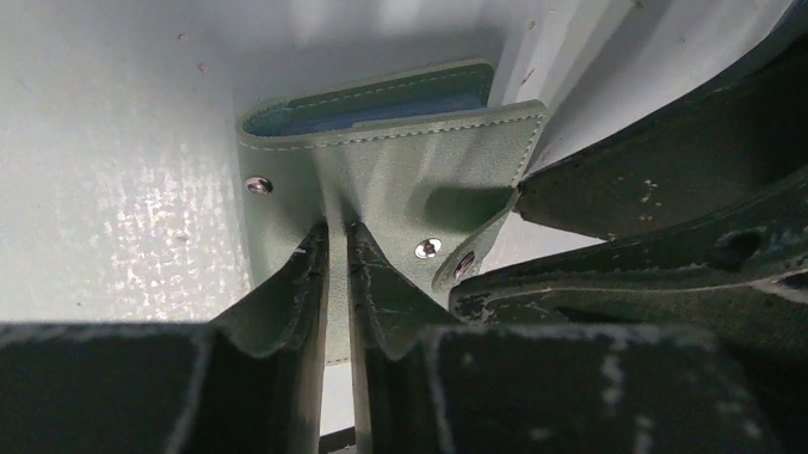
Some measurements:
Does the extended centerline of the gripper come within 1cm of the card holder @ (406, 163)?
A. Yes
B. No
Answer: B
